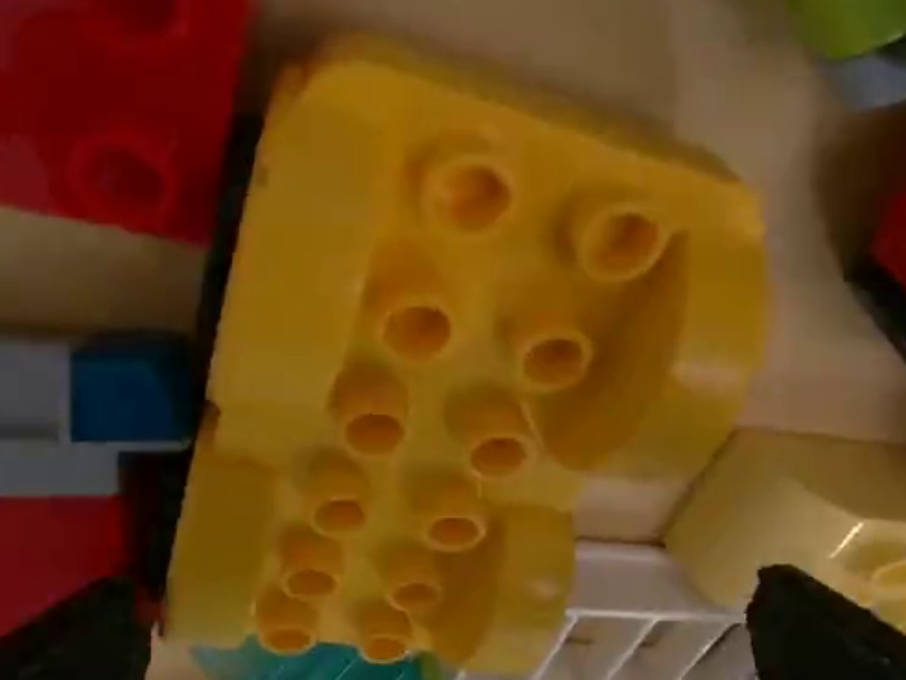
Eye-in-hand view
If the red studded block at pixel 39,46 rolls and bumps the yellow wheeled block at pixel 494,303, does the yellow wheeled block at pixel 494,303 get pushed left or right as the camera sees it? Right.
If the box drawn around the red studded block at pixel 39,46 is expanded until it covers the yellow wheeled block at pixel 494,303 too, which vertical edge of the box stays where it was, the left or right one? Left.
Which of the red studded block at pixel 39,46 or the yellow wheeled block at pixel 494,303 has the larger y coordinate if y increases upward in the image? The red studded block.
